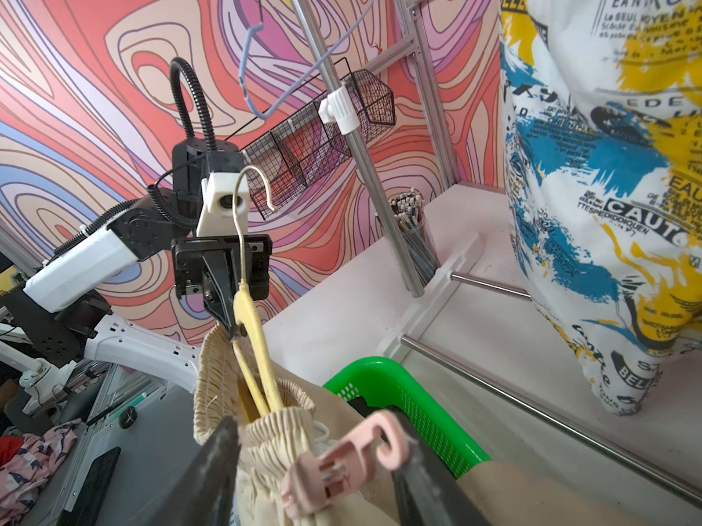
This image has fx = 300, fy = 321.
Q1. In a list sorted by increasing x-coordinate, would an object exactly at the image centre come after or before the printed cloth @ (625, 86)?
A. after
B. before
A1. B.

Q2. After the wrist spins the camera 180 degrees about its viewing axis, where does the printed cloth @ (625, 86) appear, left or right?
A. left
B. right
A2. A.

